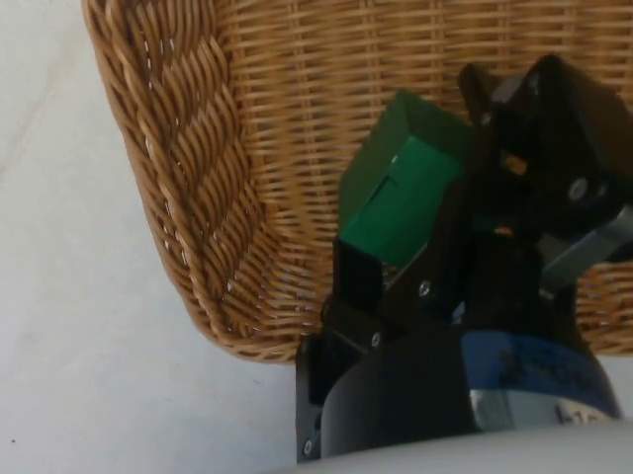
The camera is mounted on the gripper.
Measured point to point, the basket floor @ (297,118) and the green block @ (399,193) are 3 in apart.
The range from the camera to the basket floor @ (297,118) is 10 in.
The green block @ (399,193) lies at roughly 9 in from the camera.
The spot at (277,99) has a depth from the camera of 10 in.
